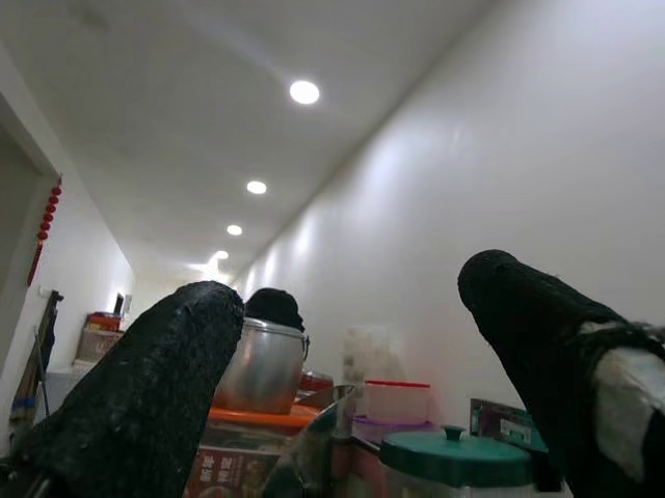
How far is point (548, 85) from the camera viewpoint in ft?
2.88

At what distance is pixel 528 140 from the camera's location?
0.89 meters

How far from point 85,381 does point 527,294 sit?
7.5 centimetres

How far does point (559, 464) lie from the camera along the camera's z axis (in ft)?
0.24

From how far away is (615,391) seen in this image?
2.52 inches

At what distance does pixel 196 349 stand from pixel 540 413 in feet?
0.20

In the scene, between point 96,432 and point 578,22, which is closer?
point 96,432

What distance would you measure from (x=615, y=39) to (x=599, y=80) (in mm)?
78

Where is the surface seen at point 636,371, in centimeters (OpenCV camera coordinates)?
(4.5, 1.8, 6.3)

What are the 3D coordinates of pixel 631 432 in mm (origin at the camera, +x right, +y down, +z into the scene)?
(44, 27, 63)

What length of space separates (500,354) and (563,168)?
855 mm

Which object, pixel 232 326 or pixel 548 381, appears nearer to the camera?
pixel 548 381

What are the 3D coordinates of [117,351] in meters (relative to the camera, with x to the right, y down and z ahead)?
(-0.035, 0.017, 0.069)

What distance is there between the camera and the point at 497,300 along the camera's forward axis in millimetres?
86

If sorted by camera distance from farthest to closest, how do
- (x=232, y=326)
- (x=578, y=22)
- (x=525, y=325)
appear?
(x=578, y=22)
(x=232, y=326)
(x=525, y=325)

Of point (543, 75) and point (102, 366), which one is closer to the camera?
point (102, 366)

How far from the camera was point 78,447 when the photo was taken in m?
0.05

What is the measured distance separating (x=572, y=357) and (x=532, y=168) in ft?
2.94

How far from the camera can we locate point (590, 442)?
6.7 centimetres

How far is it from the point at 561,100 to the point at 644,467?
37.24 inches

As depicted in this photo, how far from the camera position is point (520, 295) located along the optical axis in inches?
3.15

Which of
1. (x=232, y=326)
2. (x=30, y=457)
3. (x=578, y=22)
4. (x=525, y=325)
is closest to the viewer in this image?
(x=30, y=457)

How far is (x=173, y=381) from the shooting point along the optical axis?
0.218 ft
